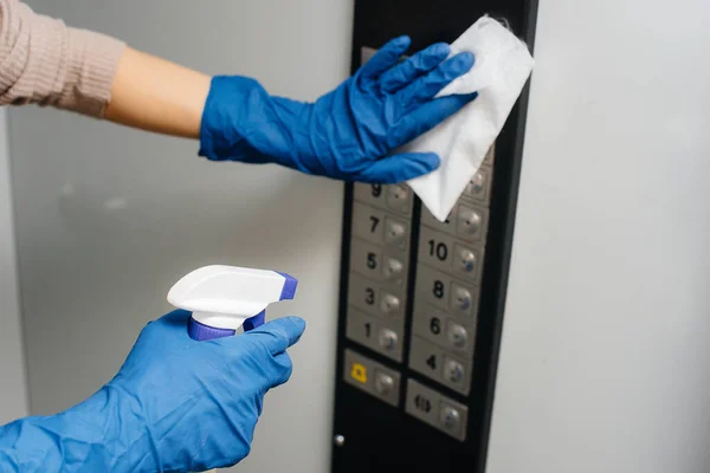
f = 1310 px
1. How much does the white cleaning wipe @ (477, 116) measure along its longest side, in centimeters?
17.2 cm
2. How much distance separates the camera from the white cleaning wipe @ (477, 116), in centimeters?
115.3 cm
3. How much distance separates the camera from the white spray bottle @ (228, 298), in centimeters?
106.2 cm
